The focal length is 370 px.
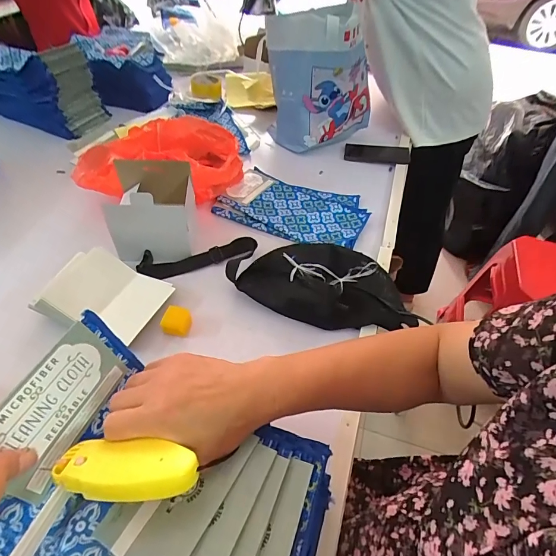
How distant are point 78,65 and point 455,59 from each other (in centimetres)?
95.3

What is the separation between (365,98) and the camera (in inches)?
35.79

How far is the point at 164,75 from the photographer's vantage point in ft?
3.29

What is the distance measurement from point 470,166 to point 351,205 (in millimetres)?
1103

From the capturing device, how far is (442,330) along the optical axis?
365 millimetres

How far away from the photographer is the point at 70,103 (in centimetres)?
89.0

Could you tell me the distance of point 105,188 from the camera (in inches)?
26.94

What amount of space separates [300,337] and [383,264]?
21.3 cm

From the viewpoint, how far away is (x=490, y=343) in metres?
0.30

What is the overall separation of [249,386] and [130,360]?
0.13 meters

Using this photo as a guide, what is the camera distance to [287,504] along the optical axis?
30.2 cm

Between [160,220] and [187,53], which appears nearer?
[160,220]

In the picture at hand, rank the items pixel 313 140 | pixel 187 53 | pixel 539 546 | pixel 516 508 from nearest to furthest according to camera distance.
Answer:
1. pixel 539 546
2. pixel 516 508
3. pixel 313 140
4. pixel 187 53

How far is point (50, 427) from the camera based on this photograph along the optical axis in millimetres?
289

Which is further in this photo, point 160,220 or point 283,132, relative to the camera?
point 283,132

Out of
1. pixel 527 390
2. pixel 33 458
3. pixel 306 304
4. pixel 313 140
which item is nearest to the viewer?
pixel 527 390

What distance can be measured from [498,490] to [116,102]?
1161 millimetres

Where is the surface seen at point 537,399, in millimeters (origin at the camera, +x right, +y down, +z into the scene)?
(169, 79, 239)

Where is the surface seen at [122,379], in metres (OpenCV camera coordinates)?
(-0.147, 0.095, 0.345)

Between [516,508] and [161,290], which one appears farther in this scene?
[161,290]

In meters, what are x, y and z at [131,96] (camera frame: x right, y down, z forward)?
(-0.402, -0.498, 1.004)

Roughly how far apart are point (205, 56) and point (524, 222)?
1.24m

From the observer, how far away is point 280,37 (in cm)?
86.7
